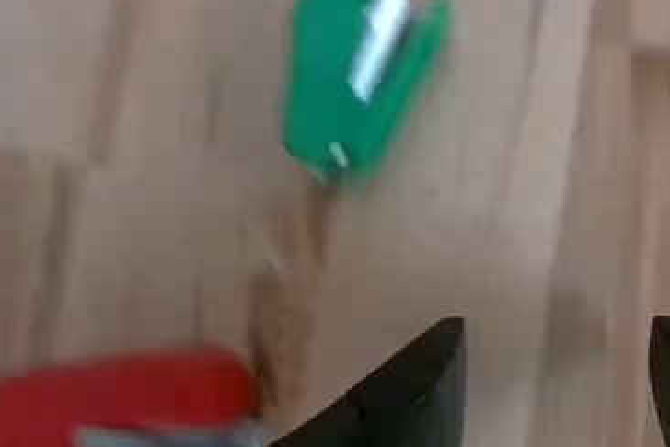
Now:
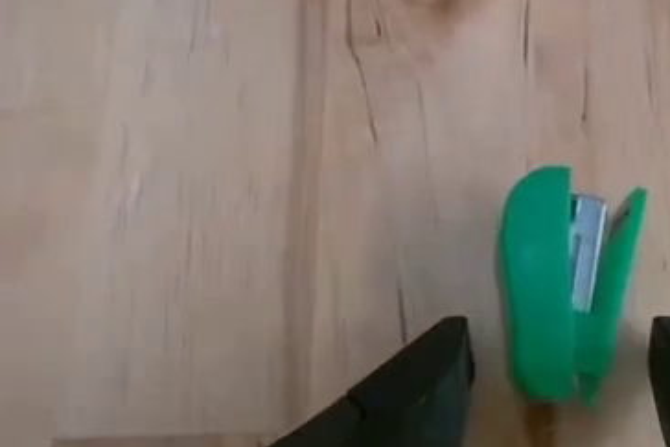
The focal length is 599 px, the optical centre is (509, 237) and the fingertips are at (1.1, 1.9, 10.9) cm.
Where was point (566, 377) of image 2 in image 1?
[325, 142]
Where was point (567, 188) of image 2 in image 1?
out of view
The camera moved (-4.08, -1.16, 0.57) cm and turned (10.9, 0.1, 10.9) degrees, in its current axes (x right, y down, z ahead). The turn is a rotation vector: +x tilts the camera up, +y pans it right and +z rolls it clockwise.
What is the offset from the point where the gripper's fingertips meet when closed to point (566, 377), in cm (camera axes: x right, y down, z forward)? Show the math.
Match in image 1: (325, 142)
Lens distortion: small
Without the rotation = (325, 142) rotated by (-10.9, -0.1, -10.9) degrees = (321, 292)
Disparity in x = 321 - 566 = -245 px
Pixels from centre = 321 - 509 = -188 px
Depth = (focal length * move right - pixels from centre * move ahead) / disparity = (599 * (-4.08) - (-188) * 0.57) / (-245) = (-2443.92 - (-107.16)) / (-245) = -2336.76 / (-245) = 9.5 cm
Right of the camera = (x - centre x) * depth / focal length = (566 - 509) * 9.5 / 599 = 0.9 cm
Down from the camera = (y - centre y) * depth / focal length = (377 - 237) * 9.5 / 599 = 2.2 cm
From the fingertips = (right, down, depth) - fingertips = (0.9, 2.2, 9.5) - (1.1, 1.9, 10.9) = (-0.2, 0.3, -1.4) cm
If I closed now, would that point be between the fingertips? yes
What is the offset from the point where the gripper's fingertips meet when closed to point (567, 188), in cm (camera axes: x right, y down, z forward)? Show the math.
Match in image 1: out of view, so can't triangulate
Depth: about 10.5 cm
Right of the camera = (x - centre x) * depth / focal length = (567 - 509) * 10.5 / 599 = 1.0 cm
Down from the camera = (y - centre y) * depth / focal length = (188 - 237) * 10.5 / 599 = -0.9 cm
From the fingertips = (right, down, depth) - fingertips = (1.0, -0.9, 10.5) - (1.1, 1.9, 10.9) = (-0.1, -2.8, -0.4) cm
If I closed now, would that point be between the fingertips? no
